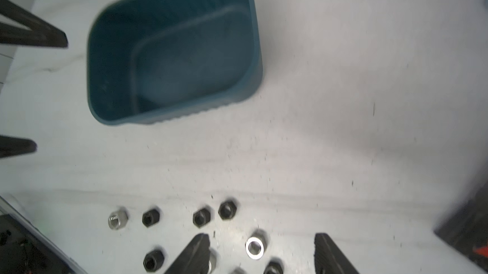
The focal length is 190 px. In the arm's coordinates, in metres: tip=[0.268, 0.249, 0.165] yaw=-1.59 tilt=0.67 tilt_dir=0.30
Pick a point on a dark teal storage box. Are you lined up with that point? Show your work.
Dark teal storage box: at (174, 54)
Spot straight below the gripper: (291, 199)
Error right in the picture ~ -0.185 m
Error up in the picture ~ 0.206 m
Picture right, in the arm's axes = (cos(yaw), sin(yaw)) = (cos(-1.59), sin(-1.59)) = (-0.019, -1.000)
Picture up, in the arm's axes = (-sin(yaw), cos(yaw)) = (1.000, -0.019)
Move = error right * picture right + error up * picture up = -0.185 * (-0.019, -1.000) + 0.206 * (1.000, -0.019) = (0.210, 0.181) m
Target = tip + move = (0.268, 0.249) + (0.210, 0.181) = (0.478, 0.430) m
Length of the move = sqrt(0.210**2 + 0.181**2) = 0.277 m
Lined up (within 0.02 m)? 0.277 >= 0.02, so no
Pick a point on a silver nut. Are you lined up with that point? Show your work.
Silver nut: at (117, 219)
Spot straight below the gripper: (291, 199)
Error right in the picture ~ -0.268 m
Error up in the picture ~ -0.039 m
Picture right, in the arm's axes = (cos(yaw), sin(yaw)) = (cos(-1.59), sin(-1.59)) = (-0.019, -1.000)
Picture up, in the arm's axes = (-sin(yaw), cos(yaw)) = (1.000, -0.019)
Move = error right * picture right + error up * picture up = -0.268 * (-0.019, -1.000) + (-0.039) * (1.000, -0.019) = (-0.034, 0.269) m
Target = tip + move = (0.268, 0.249) + (-0.034, 0.269) = (0.234, 0.518) m
Length of the move = sqrt((-0.034)**2 + 0.269**2) = 0.271 m
Lined up (within 0.02 m)? 0.271 >= 0.02, so no
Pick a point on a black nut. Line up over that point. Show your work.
Black nut: at (153, 261)
Spot straight below the gripper: (291, 199)
Error right in the picture ~ -0.198 m
Error up in the picture ~ -0.089 m
Picture right, in the arm's axes = (cos(yaw), sin(yaw)) = (cos(-1.59), sin(-1.59)) = (-0.019, -1.000)
Picture up, in the arm's axes = (-sin(yaw), cos(yaw)) = (1.000, -0.019)
Move = error right * picture right + error up * picture up = -0.198 * (-0.019, -1.000) + (-0.089) * (1.000, -0.019) = (-0.085, 0.200) m
Target = tip + move = (0.268, 0.249) + (-0.085, 0.200) = (0.183, 0.449) m
Length of the move = sqrt((-0.085)**2 + 0.200**2) = 0.217 m
Lined up before the move (within 0.02 m)? 0.217 >= 0.02, so no
